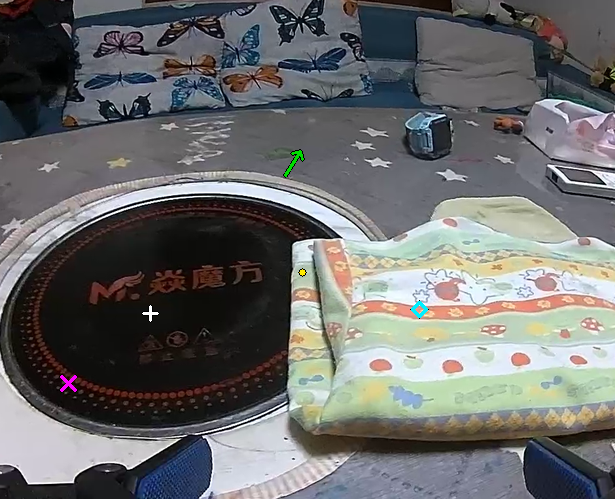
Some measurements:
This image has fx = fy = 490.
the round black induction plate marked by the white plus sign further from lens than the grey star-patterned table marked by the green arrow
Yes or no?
No.
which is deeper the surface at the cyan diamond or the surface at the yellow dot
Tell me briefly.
The surface at the yellow dot is the more distant one.
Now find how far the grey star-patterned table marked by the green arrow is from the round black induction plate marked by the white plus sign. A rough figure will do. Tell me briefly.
Somewhere around 261 mm.
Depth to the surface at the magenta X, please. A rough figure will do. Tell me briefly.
Depth: 232 mm.
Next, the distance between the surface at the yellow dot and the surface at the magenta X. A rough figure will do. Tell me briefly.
approx 157 mm
